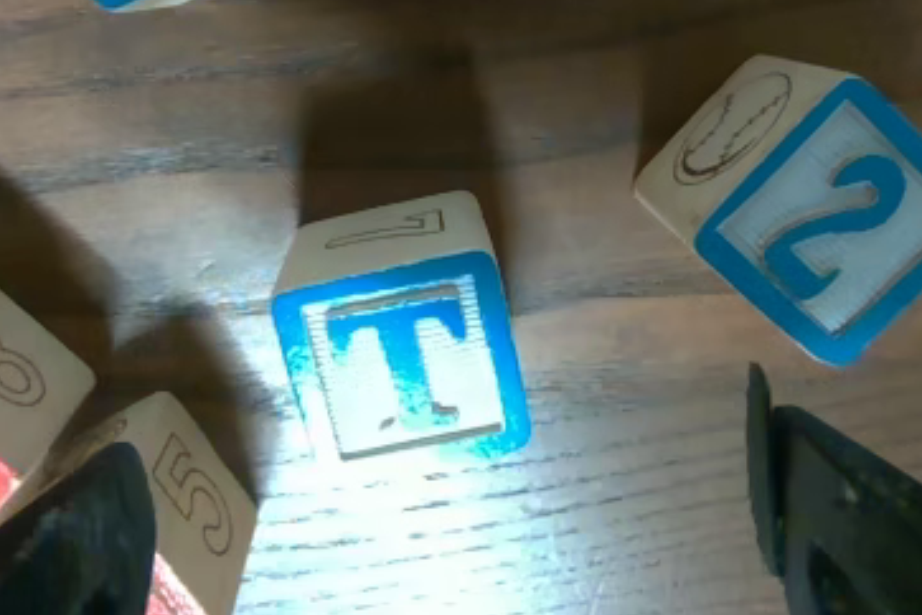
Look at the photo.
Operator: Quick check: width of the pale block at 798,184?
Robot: 0.040 m
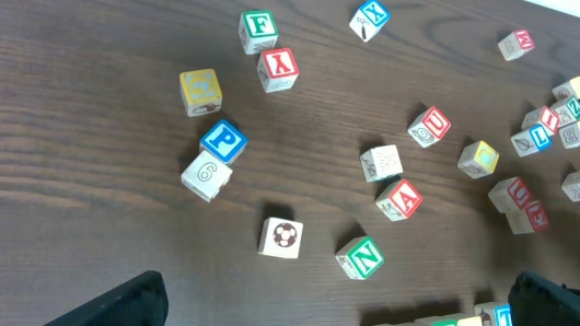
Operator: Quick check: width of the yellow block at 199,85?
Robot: 0.029 m
